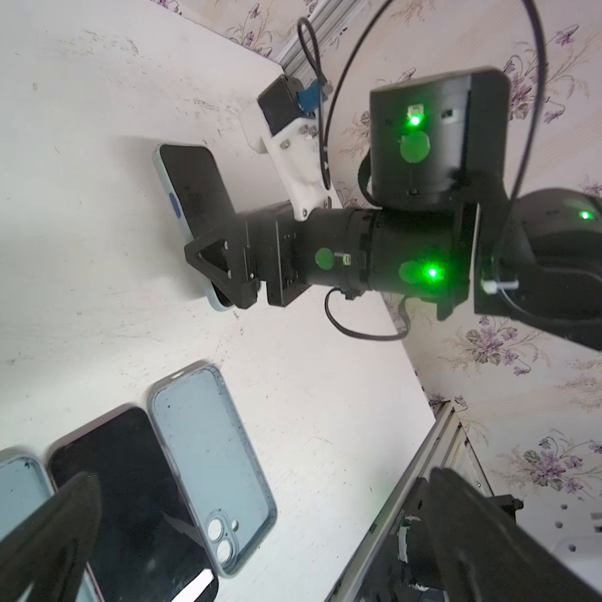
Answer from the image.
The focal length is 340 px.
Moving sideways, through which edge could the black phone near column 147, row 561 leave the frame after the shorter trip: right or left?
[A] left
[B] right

A

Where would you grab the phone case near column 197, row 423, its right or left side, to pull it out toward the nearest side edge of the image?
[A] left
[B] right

A

